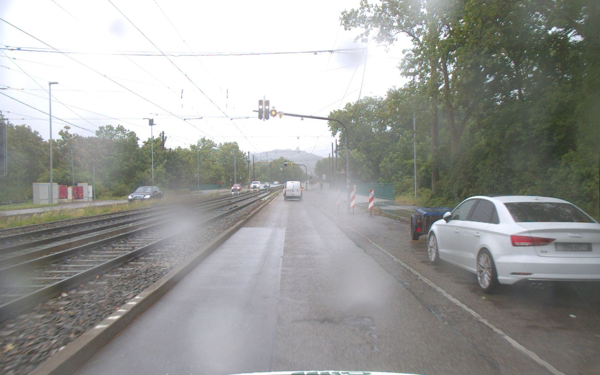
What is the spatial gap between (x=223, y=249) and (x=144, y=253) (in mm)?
1719

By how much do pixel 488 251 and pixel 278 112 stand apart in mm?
24360

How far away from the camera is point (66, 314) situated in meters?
5.84

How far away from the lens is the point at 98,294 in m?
6.93

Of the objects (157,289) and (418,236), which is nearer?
(157,289)

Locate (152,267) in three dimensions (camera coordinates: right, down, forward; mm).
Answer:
(-2688, 1394, 8868)

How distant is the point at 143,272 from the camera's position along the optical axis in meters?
8.36

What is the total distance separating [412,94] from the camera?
3193 cm

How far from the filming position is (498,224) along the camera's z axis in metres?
7.39

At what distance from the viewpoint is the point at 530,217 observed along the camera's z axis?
21.6ft

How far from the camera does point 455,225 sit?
898cm

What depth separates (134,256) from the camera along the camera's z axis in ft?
34.0

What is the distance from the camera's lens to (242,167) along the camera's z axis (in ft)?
102

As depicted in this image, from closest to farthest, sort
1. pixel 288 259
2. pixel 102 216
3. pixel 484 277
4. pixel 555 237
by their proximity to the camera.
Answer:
pixel 555 237 → pixel 484 277 → pixel 288 259 → pixel 102 216

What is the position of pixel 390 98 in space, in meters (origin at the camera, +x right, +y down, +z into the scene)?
(5.29, -5.07, 31.09)

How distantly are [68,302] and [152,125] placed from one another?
92.9 feet

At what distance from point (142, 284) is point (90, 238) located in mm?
7242

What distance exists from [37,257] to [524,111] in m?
16.9

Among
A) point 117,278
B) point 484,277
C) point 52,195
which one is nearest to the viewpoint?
point 484,277

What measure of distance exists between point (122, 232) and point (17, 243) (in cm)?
310

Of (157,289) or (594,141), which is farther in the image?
(594,141)

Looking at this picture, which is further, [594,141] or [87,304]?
[594,141]

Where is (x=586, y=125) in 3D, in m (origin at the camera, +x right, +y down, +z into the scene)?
(8.21, -1.64, 14.72)
